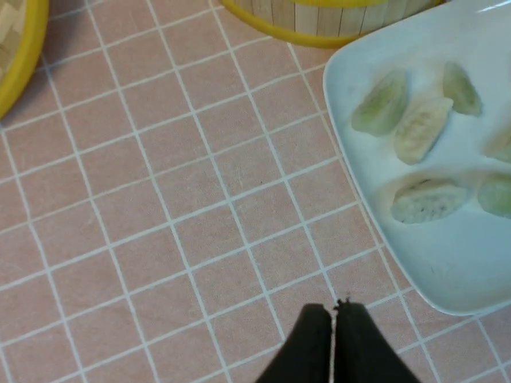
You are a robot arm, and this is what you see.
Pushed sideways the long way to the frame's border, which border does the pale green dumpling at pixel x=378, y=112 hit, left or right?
Left.
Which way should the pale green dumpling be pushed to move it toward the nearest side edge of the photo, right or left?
Right.
